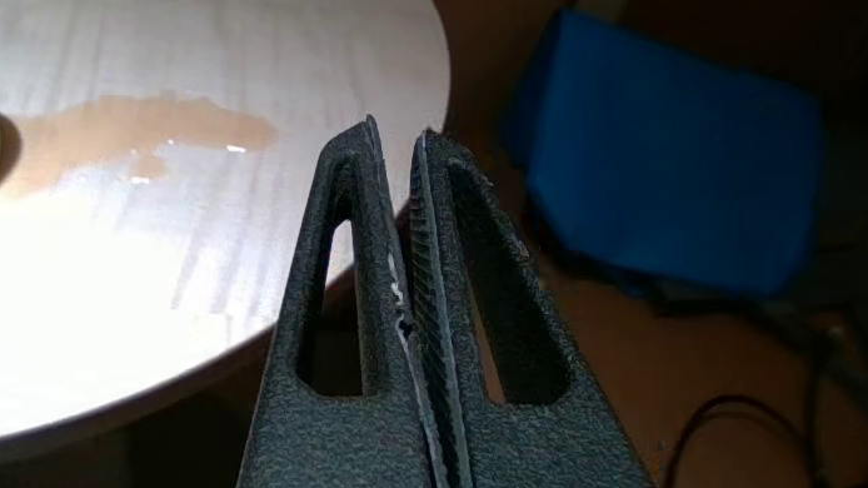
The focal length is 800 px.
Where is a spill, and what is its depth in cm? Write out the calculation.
Location: (114, 128)
Opposite edges: (20, 150), (272, 125)
Size in pixels = √((272 − 20)² + (150 − 125)²) = 253 px
Physical size ≈ 13.5 cm
Distance from the camera = focal length × physical size ÷ size in pixels = 800 × 13.5 ÷ 253 = 42.7 cm
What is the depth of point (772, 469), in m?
0.640
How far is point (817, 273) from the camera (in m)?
0.756
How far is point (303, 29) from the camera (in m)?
0.517
